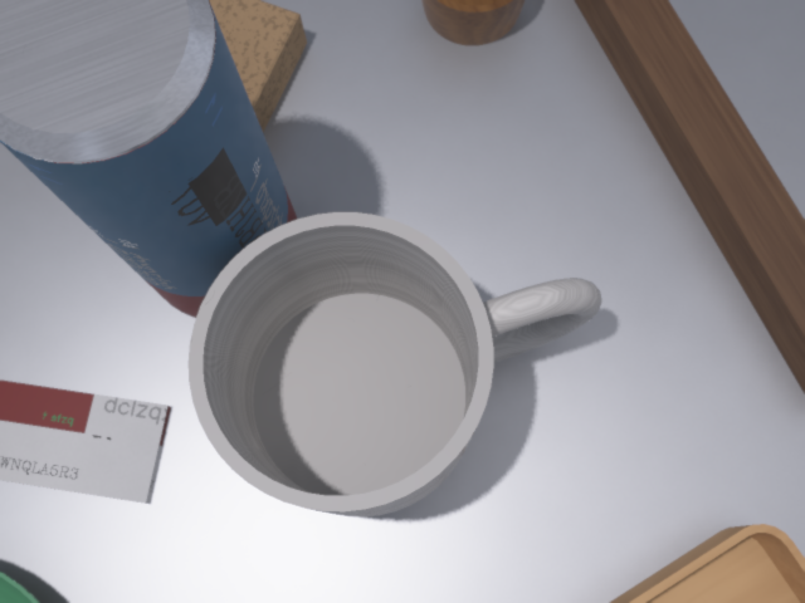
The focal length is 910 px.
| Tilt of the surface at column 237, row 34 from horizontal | 0° |
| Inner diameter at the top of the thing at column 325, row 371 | 2.8 inches |
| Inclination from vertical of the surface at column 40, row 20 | 90° |
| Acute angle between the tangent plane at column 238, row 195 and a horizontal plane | 90° |
